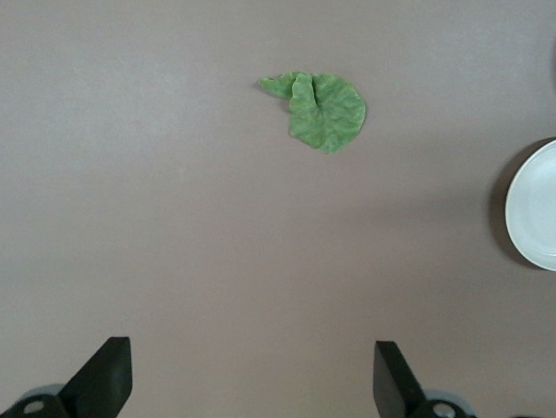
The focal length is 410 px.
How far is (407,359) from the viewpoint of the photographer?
65.4 centimetres

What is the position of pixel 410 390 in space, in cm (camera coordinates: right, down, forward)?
(3.7, 5.1, 11.6)

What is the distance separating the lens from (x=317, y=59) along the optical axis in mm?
556

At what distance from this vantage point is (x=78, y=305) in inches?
25.11

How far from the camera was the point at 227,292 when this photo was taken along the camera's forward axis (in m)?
0.631

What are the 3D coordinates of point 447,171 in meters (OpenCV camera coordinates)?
(0.243, -0.054, 0.588)

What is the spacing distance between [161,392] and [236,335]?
0.163 metres

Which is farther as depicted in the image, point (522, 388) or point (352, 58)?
point (522, 388)

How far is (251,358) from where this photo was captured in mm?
655

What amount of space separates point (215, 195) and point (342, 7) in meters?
0.308

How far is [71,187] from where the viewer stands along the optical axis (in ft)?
1.957

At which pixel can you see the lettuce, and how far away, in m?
(319, 111), 0.564 m

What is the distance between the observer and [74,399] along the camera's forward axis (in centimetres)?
11.6

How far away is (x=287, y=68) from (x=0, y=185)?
446mm

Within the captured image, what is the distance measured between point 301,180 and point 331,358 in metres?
0.289

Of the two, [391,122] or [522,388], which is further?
[522,388]

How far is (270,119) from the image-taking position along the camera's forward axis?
57.4 cm

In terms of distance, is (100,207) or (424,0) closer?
(424,0)
